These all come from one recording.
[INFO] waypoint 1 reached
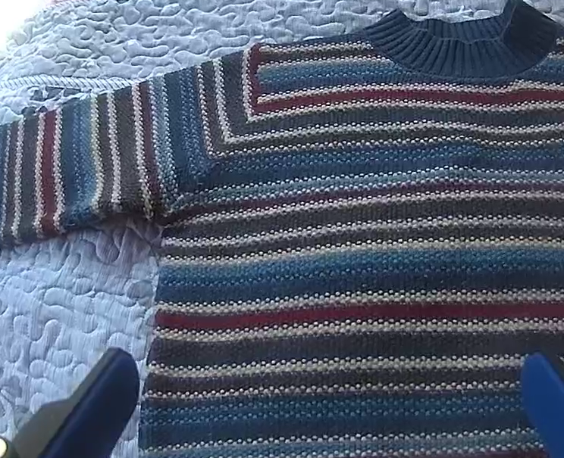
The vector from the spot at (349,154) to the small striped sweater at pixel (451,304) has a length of 154 mm.
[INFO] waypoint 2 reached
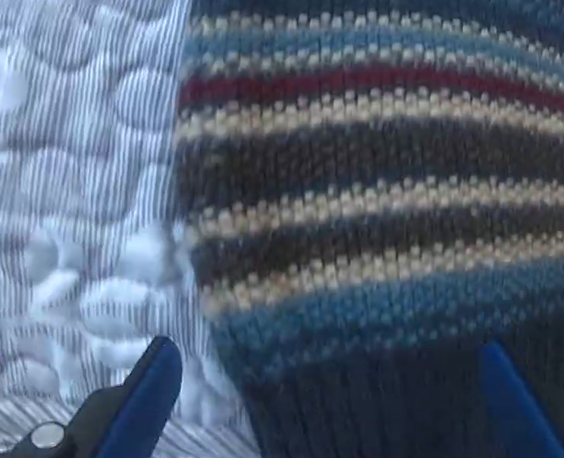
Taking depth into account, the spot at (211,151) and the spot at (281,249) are 34 mm apart.
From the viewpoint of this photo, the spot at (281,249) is 132 mm away.
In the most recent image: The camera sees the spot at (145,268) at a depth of 144 mm.
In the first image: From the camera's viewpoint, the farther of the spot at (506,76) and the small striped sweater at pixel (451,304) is the spot at (506,76).
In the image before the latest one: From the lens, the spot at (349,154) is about 386 mm away.
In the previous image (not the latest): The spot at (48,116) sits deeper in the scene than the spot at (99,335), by 97 mm.
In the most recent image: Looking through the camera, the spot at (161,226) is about 143 mm away.
